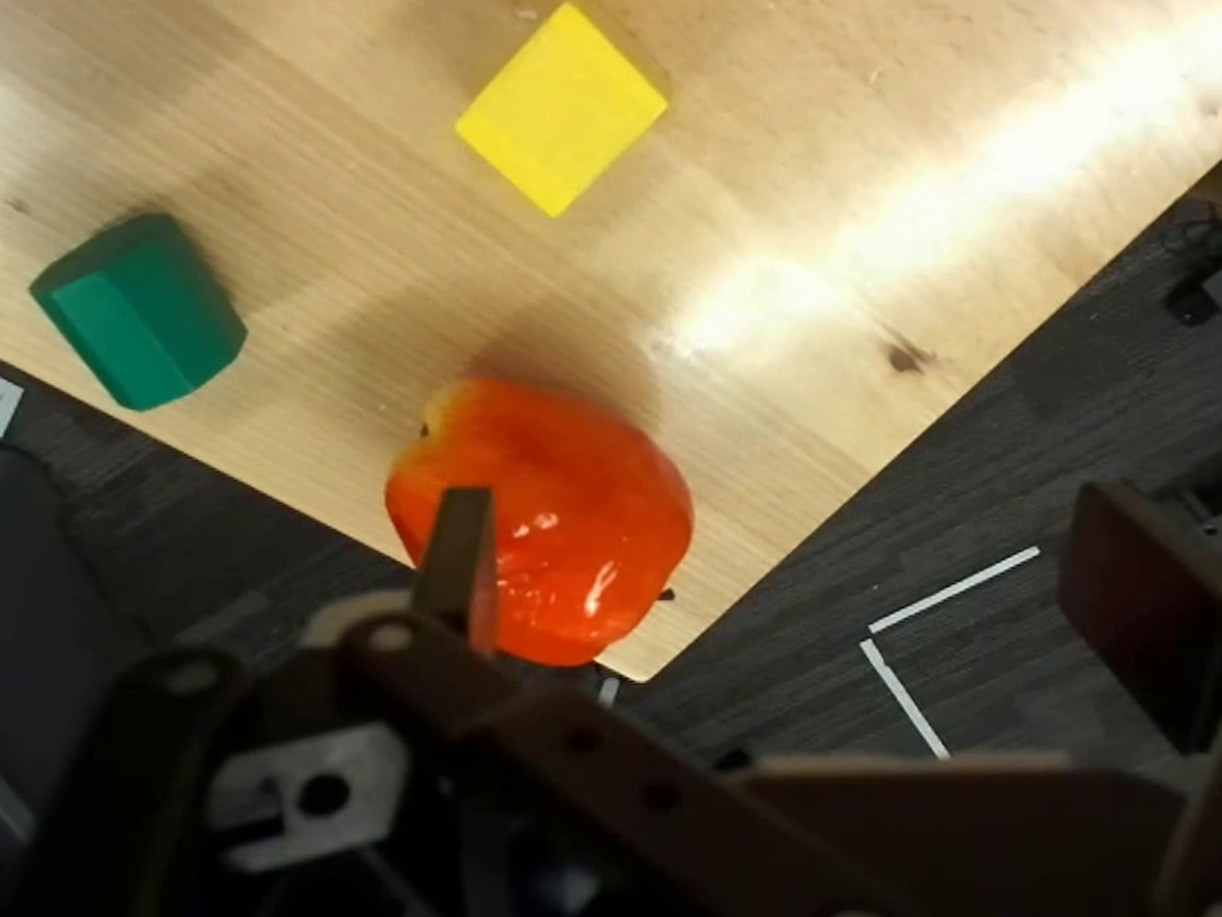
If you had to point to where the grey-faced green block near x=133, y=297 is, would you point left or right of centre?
left
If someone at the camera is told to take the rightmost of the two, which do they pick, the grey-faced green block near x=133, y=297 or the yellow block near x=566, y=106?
the yellow block
